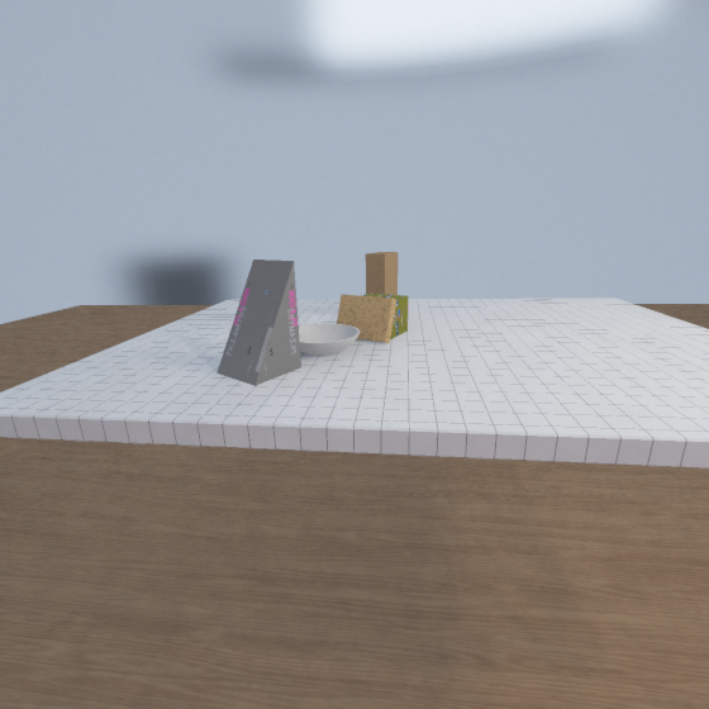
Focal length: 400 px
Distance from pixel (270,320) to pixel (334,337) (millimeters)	177 mm
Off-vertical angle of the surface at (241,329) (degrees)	29 deg
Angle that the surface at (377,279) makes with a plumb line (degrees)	0 deg
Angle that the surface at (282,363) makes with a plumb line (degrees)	0 deg
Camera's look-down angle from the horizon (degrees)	18 deg
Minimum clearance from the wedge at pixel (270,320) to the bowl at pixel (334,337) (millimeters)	20 mm
